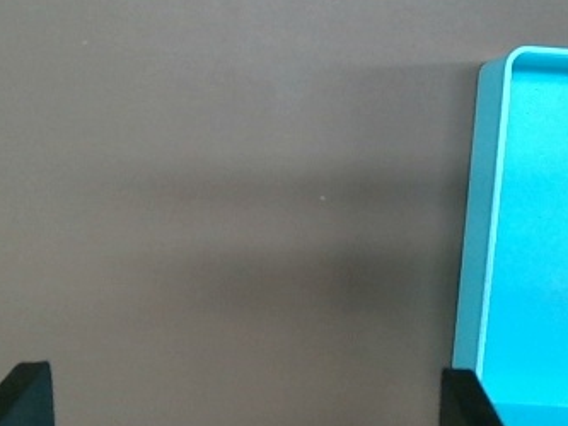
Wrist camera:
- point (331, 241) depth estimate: 56.9 cm
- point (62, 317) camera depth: 58.7 cm
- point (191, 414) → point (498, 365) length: 27.3 cm
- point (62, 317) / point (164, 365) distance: 9.8 cm
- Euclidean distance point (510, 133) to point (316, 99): 16.6 cm
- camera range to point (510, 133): 54.8 cm
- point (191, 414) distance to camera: 60.4 cm
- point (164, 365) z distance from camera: 59.5 cm
